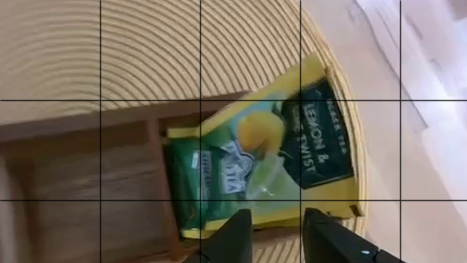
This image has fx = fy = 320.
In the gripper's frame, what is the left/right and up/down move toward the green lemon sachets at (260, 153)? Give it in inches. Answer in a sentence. The move is 0.3in to the left and 0.3in up.
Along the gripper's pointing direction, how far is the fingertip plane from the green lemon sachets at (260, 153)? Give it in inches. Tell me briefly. Approx. 2.4in.
